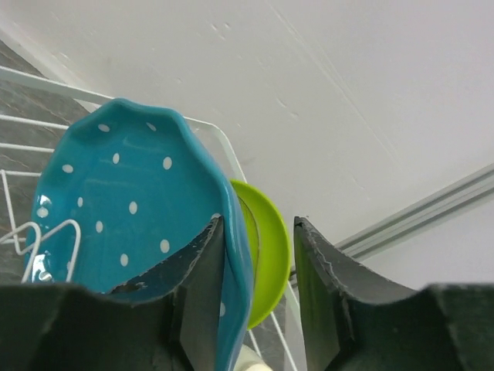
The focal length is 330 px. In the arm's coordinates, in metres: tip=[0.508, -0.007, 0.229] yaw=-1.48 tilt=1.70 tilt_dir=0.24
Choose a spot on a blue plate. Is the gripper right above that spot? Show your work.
Blue plate: pixel (132, 179)
Going straight down, the gripper lands at: (43, 361)
Error right in the picture ≈ -0.039 m (measured in the arm's xy plane; from this camera angle, the point appears right of the landing spot)
Error up in the picture ≈ 0.054 m
Picture right, in the arm's axes = (cos(yaw), sin(yaw)) = (cos(-1.48), sin(-1.48)) = (0.091, -0.996)
Picture up, in the arm's axes = (-sin(yaw), cos(yaw)) = (0.996, 0.091)
Move = error right · picture right + error up · picture up = -0.039 · (0.091, -0.996) + 0.054 · (0.996, 0.091) = (0.050, 0.044) m
New position = tip + move = (0.508, -0.007) + (0.050, 0.044) = (0.558, 0.037) m
Distance to move = √(0.050² + 0.044²) = 0.067 m
Lined up (within 0.02 m)? 0.067 ≥ 0.02, so no
